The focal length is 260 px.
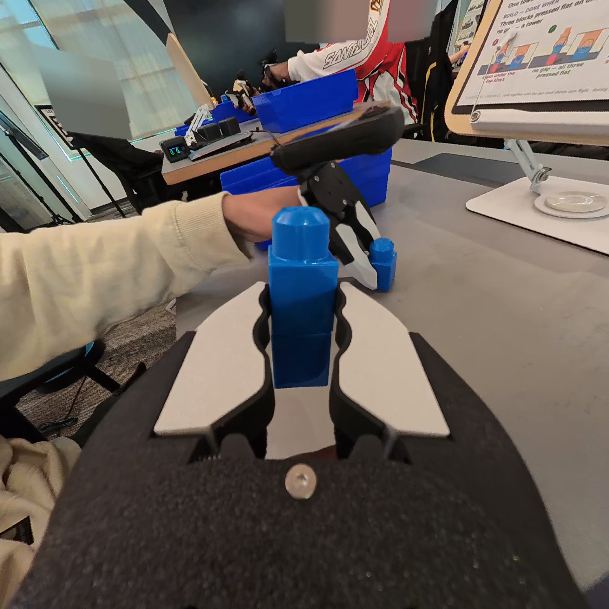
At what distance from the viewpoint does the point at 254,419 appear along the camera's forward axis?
0.07 metres

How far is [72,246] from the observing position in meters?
0.28

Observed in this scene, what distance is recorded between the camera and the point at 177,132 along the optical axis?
164.7cm

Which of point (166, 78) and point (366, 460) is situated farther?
point (166, 78)

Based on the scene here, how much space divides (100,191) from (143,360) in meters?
4.16

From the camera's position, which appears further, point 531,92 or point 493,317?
point 531,92

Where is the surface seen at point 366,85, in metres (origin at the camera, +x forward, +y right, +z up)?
(1.008, 0.245, 0.862)

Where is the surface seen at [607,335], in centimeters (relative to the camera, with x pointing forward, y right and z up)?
(21.8, 25.9, -2.6)

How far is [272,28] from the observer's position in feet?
9.71

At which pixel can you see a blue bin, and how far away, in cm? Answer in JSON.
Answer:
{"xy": [379, 184], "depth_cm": 47.5}

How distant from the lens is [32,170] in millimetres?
3372

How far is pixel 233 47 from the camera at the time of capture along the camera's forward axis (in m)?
2.93

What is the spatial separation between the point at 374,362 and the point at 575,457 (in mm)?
191

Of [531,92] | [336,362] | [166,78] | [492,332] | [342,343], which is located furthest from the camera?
[166,78]

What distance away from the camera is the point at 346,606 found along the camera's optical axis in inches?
1.43

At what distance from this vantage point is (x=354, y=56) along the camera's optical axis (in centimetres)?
90.6

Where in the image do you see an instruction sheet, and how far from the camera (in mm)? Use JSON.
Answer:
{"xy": [533, 66], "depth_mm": 285}

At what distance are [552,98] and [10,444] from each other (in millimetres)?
790

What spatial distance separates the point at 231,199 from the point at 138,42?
523.0cm
